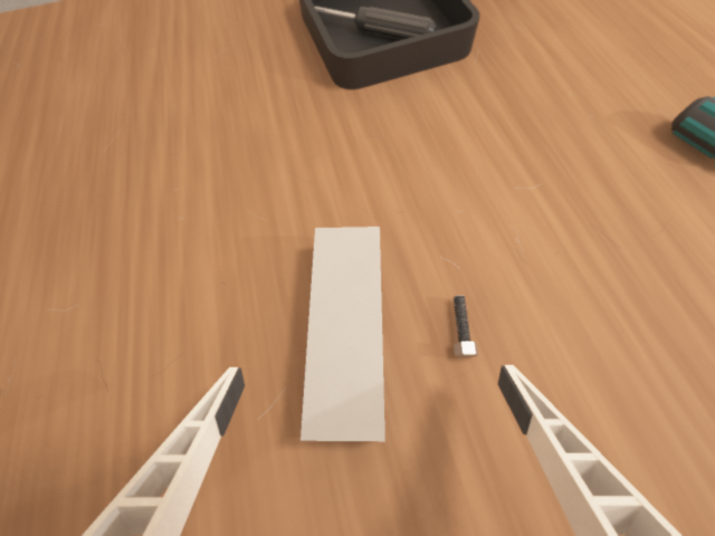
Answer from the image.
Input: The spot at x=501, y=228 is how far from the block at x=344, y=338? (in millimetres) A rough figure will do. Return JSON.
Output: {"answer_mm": 109}
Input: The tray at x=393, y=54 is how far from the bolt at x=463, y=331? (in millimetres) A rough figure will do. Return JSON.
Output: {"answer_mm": 188}
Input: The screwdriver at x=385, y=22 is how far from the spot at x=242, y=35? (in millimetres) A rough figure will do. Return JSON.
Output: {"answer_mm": 119}
